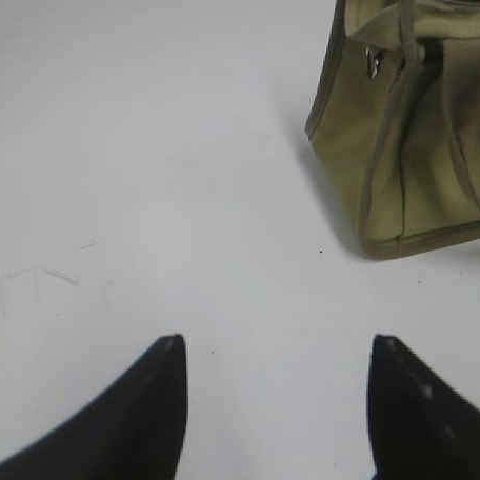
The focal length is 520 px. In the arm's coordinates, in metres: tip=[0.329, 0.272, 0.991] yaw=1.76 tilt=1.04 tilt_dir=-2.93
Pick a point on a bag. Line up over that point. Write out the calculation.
Bag: pixel (393, 158)
Going straight down, the gripper lands: below the image
Error right in the image ~ 0.083 m
Error up in the image ~ 0.231 m
Image right, in the arm's axes = (cos(yaw), sin(yaw)) = (cos(1.76), sin(1.76)) = (-0.188, 0.982)
Image up, in the arm's axes = (-sin(yaw), cos(yaw)) = (-0.982, -0.188)
Move = error right * image right + error up * image up = 0.083 * (-0.188, 0.982) + 0.231 * (-0.982, -0.188) = (-0.242, 0.038) m
New position = tip + move = (0.329, 0.272) + (-0.242, 0.038) = (0.087, 0.310) m
Length of the move = sqrt((-0.242)**2 + 0.038**2) = 0.245 m
Already lined up (within 0.02 m)? 0.245 >= 0.02, so no
